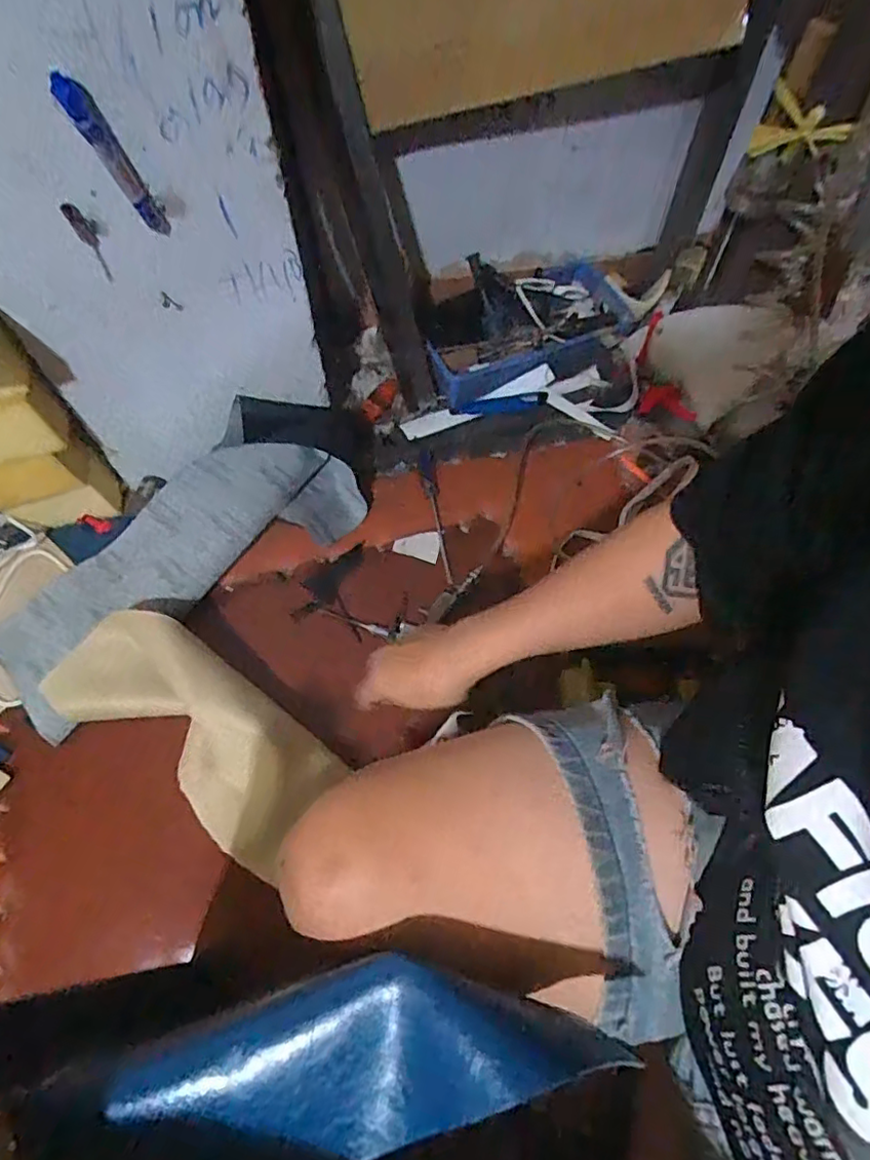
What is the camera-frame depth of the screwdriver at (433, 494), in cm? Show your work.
Edges: (426, 451), (448, 587)
Physical span across the line of sight ≈ 19.8 cm
Span in the image = √((448 − 426)² + (587 − 451)²) = 138 px
Focal length ≈ 620 px
Distance = focal length × physical span ÷ span in the image = 620 × 19.8 ÷ 138 = 89.0 cm
